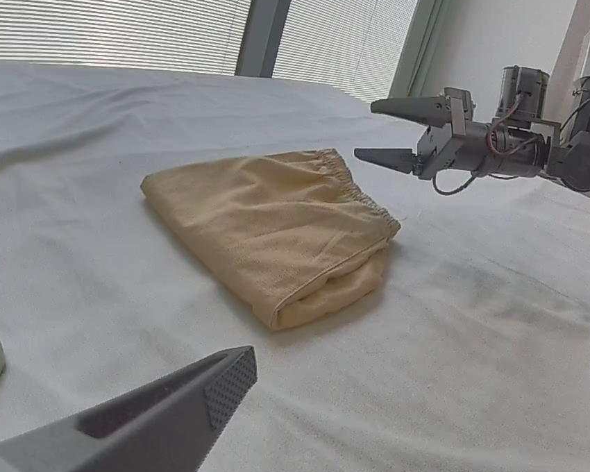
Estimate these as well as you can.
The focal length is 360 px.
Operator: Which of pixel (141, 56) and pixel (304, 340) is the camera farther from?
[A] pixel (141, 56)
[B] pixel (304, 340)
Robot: A
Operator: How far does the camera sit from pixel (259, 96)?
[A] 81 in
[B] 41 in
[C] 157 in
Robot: B
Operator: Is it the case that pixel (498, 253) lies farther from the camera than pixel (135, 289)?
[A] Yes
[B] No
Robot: A
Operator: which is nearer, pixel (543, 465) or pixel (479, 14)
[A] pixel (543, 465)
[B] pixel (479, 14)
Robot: A
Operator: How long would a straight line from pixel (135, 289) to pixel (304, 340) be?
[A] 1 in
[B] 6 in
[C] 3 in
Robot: B
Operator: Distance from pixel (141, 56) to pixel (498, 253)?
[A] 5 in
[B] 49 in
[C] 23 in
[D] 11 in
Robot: B
